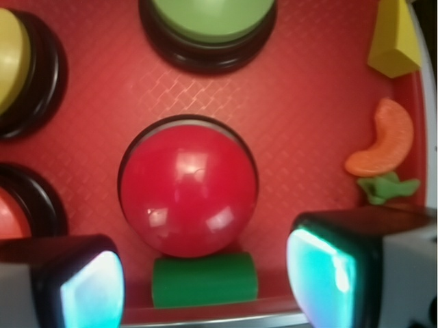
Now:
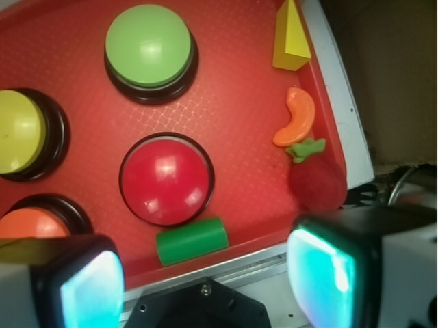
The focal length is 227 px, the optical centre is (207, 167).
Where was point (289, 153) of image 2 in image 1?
[361, 187]
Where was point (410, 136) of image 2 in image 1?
out of view
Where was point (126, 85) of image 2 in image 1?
[163, 30]
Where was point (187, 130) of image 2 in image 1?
[233, 121]
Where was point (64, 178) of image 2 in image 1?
[43, 148]
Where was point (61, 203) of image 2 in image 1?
[29, 185]
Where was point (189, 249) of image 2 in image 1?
[199, 296]
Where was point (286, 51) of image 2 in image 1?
[397, 47]
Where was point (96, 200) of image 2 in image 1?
[80, 190]
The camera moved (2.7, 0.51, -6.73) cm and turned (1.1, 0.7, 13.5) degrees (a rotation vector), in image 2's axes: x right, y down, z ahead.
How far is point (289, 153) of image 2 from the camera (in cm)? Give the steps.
Same point in image 1: (361, 187)
Lens distortion: too large to triangulate
Depth by eye ≈ 22.3 cm
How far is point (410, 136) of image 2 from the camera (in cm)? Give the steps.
Same point in image 1: out of view, so can't triangulate
Depth by eye ≈ 20.4 cm
